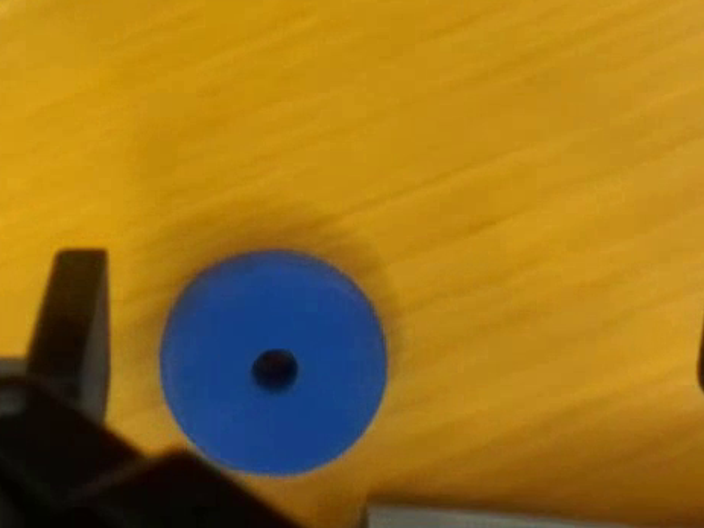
How wide should I open the fingers to get around the blue disc? Tell me briefly.
Around 0.036m across.

The wooden table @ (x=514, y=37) and the blue disc @ (x=219, y=361): distance? Tell me briefly.
I get 0.072m.

What's the depth of the wooden table in this frame? Tell me briefly.
Somewhere near 0.185m.

How far from the camera would you say the blue disc is? Tell me briefly.
Roughly 0.175m.

